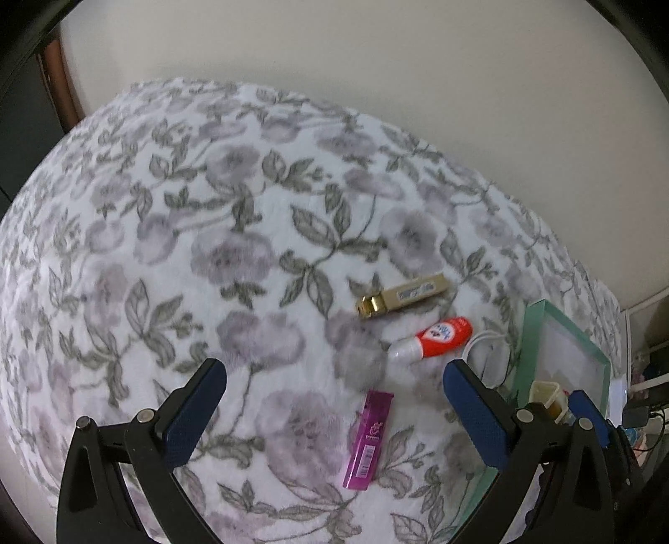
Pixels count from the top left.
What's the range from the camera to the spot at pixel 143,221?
7.9 inches.

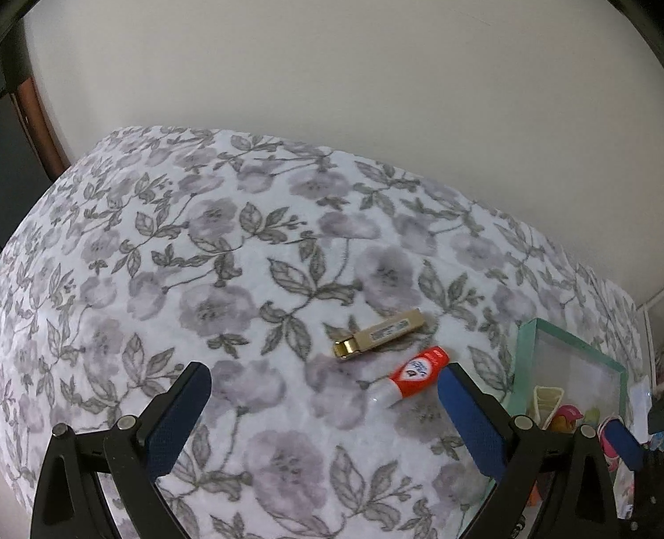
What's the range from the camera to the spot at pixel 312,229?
11.4 inches.

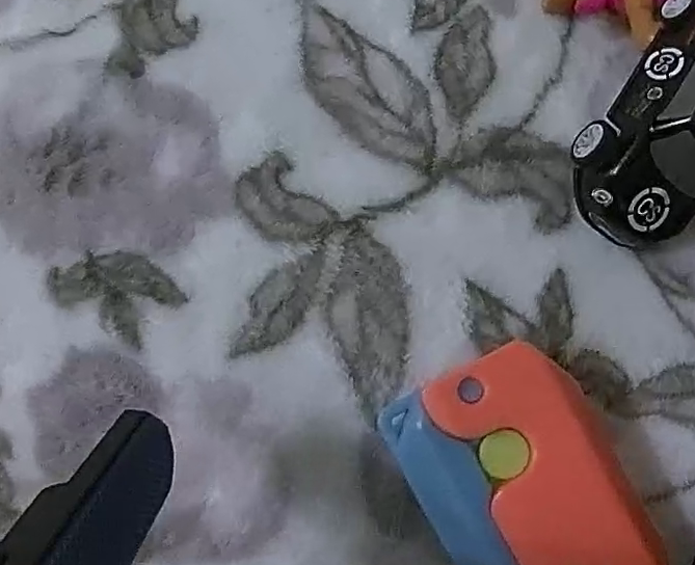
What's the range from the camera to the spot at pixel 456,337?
5.8 inches.

